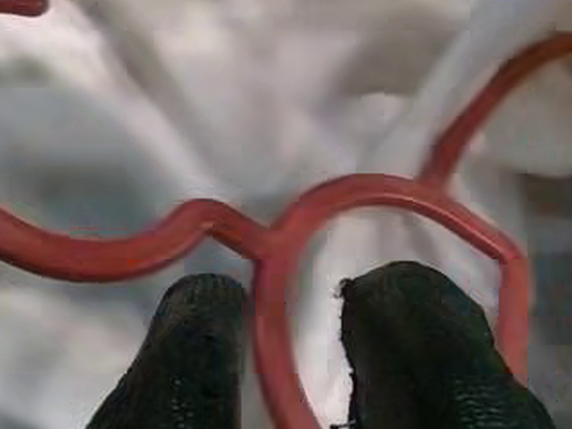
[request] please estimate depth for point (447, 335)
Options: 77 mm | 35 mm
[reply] 77 mm
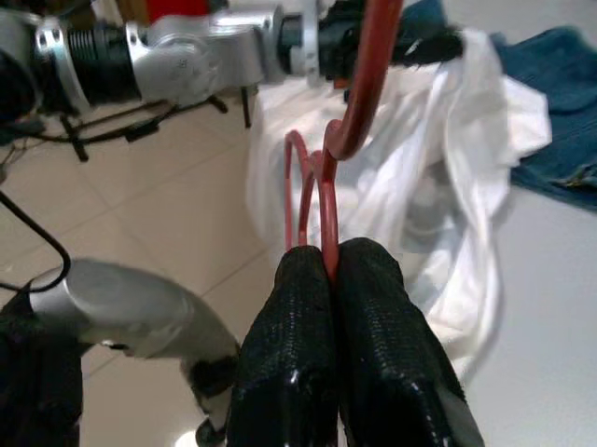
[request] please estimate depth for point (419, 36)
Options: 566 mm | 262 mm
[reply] 262 mm
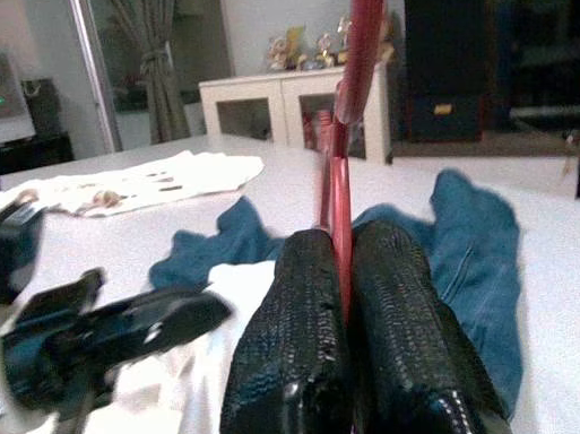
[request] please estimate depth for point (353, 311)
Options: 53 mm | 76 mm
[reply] 76 mm
